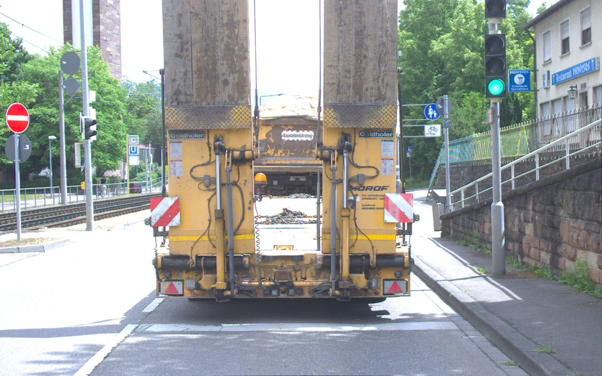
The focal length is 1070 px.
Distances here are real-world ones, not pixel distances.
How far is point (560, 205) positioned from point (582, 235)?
1015 millimetres

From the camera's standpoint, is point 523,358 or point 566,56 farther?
point 566,56

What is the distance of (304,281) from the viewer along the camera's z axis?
10.6 meters

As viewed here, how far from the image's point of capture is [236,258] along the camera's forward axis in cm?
1015

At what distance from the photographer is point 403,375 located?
8.10 metres

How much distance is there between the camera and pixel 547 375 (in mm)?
7539

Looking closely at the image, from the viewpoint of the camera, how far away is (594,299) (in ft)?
36.4

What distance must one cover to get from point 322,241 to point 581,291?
9.94 feet

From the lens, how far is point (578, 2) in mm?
41641

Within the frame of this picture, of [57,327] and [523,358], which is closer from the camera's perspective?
[523,358]

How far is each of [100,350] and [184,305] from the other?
118 inches

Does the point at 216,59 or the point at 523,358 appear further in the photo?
the point at 216,59

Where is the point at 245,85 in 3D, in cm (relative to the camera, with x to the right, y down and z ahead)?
(-49, -92, 1002)

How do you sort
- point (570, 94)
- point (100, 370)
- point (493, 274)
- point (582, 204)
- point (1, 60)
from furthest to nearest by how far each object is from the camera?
point (1, 60)
point (570, 94)
point (493, 274)
point (582, 204)
point (100, 370)

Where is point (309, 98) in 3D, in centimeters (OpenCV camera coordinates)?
(21, -171, 2163)

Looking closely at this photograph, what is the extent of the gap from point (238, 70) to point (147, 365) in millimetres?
2987

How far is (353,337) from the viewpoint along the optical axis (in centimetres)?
999

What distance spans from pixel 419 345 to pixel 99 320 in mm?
3508

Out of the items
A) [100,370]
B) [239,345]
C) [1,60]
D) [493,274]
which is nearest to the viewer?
[100,370]

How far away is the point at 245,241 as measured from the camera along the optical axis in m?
10.2

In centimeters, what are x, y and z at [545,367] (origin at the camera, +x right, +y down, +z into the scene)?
(177, 131, 771)

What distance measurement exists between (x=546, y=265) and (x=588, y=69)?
1129 inches

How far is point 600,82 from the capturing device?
131ft
